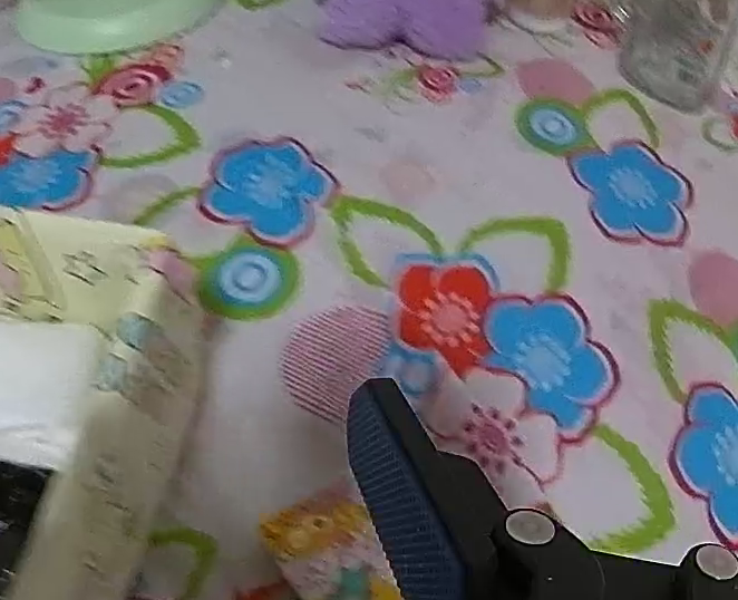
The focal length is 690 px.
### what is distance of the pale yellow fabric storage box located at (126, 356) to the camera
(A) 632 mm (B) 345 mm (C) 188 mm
(C)

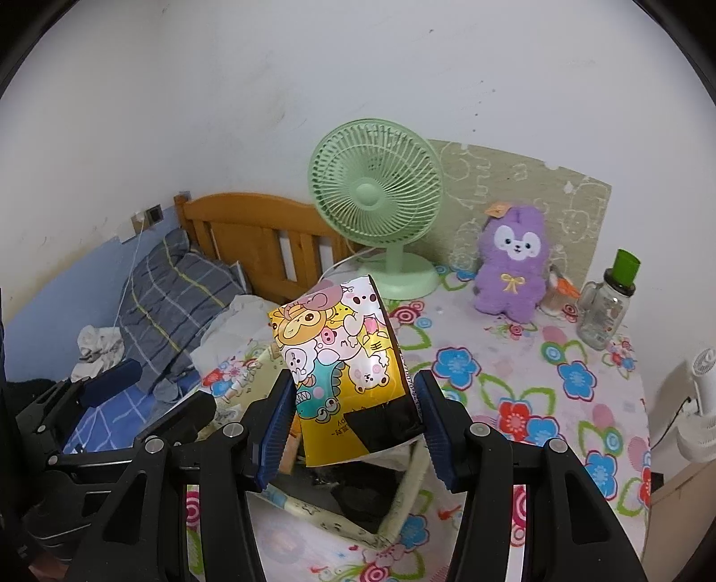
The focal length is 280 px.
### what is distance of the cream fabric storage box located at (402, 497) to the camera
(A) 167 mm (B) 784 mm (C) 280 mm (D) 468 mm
(A)

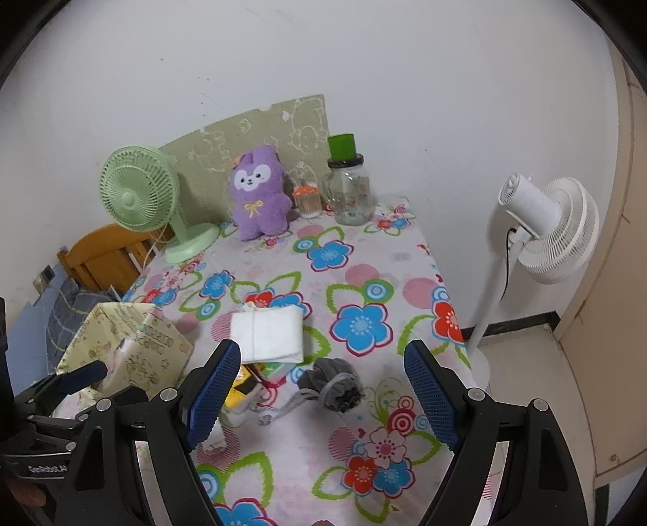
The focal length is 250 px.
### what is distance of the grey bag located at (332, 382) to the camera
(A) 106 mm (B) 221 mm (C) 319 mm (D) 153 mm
(B)

